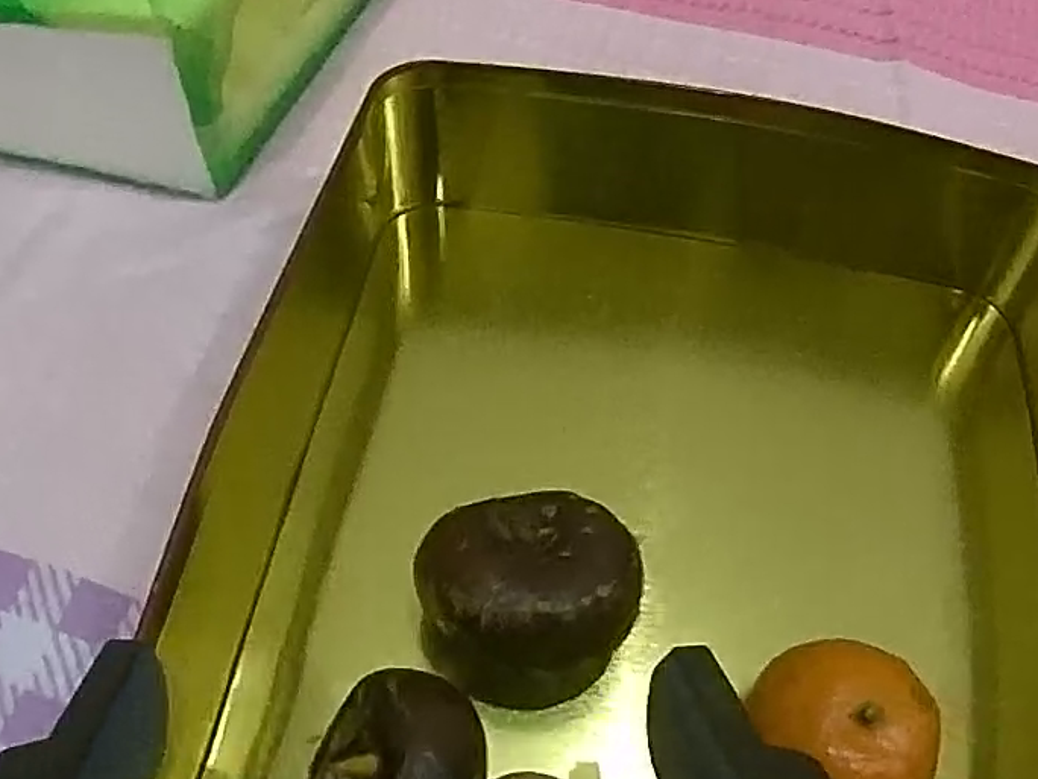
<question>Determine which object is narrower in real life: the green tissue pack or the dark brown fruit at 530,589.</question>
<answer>the dark brown fruit</answer>
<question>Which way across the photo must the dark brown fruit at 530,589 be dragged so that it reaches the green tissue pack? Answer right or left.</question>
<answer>left</answer>
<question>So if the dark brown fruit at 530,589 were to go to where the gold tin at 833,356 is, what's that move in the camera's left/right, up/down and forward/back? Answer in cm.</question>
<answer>8.5 cm right / 4.4 cm up / 5.8 cm forward</answer>
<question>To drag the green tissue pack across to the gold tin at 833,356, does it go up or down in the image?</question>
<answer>down</answer>
